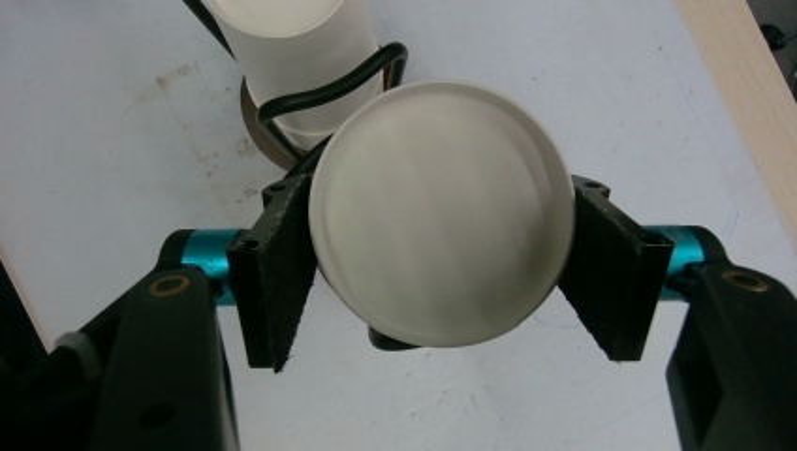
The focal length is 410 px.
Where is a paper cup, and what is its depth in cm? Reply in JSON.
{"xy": [444, 203], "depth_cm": 9.5}
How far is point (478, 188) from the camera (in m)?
0.095
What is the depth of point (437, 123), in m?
0.096
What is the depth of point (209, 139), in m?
0.278
